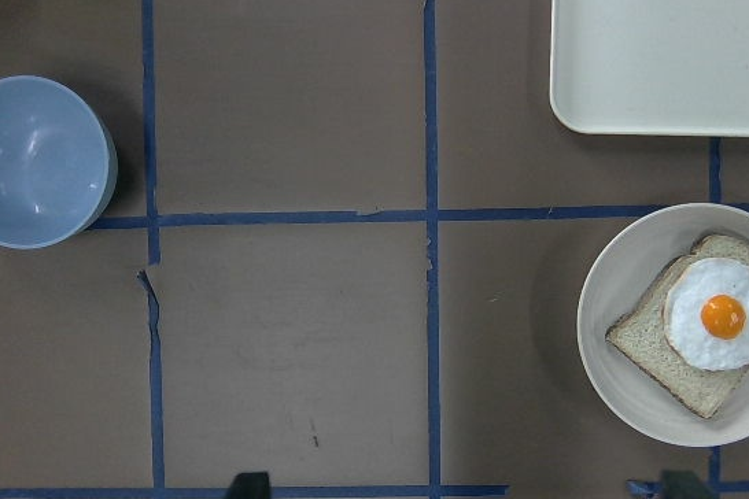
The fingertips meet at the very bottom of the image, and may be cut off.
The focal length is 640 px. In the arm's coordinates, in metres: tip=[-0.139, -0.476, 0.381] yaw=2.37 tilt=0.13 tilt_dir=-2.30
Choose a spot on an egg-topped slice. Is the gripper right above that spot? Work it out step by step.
Egg-topped slice: pixel (722, 315)
Where the gripper would land: (431, 335)
Offset right in the picture ≈ 0.231 m
Offset up in the picture ≈ 0.013 m
Picture right, in the arm's axes = (cos(yaw), sin(yaw)) = (cos(2.37), sin(2.37)) = (-0.717, 0.697)
Picture up, in the arm's axes = (-sin(yaw), cos(yaw)) = (-0.697, -0.717)
Move = offset right · picture right + offset up · picture up = 0.231 · (-0.717, 0.697) + 0.013 · (-0.697, -0.717) = (-0.175, 0.152) m
Target = tip + move = (-0.139, -0.476) + (-0.175, 0.152) = (-0.314, -0.324) m
Distance to move = √((-0.175)² + 0.152²) = 0.232 m
Lined up (within 0.02 m)? 0.232 ≥ 0.02, so no
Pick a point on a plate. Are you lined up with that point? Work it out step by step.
Plate: pixel (660, 236)
Where the gripper would land: (431, 335)
Offset right in the picture ≈ 0.191 m
Offset up in the picture ≈ 0.079 m
Picture right, in the arm's axes = (cos(yaw), sin(yaw)) = (cos(2.37), sin(2.37)) = (-0.717, 0.697)
Picture up, in the arm's axes = (-sin(yaw), cos(yaw)) = (-0.697, -0.717)
Move = offset right · picture right + offset up · picture up = 0.191 · (-0.717, 0.697) + 0.079 · (-0.697, -0.717) = (-0.192, 0.076) m
Target = tip + move = (-0.139, -0.476) + (-0.192, 0.076) = (-0.331, -0.400) m
Distance to move = √((-0.192)² + 0.076²) = 0.206 m
Lined up (within 0.02 m)? 0.206 ≥ 0.02, so no
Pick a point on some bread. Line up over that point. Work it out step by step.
Bread: pixel (635, 333)
Where the gripper would land: (431, 335)
Offset right in the picture ≈ 0.167 m
Offset up in the picture ≈ -0.001 m
Picture right, in the arm's axes = (cos(yaw), sin(yaw)) = (cos(2.37), sin(2.37)) = (-0.717, 0.697)
Picture up, in the arm's axes = (-sin(yaw), cos(yaw)) = (-0.697, -0.717)
Move = offset right · picture right + offset up · picture up = 0.167 · (-0.717, 0.697) + (-0.001) · (-0.697, -0.717) = (-0.119, 0.117) m
Target = tip + move = (-0.139, -0.476) + (-0.119, 0.117) = (-0.258, -0.359) m
Distance to move = √((-0.119)² + 0.117²) = 0.167 m
Lined up before moving (within 0.02 m)? 0.167 ≥ 0.02, so no
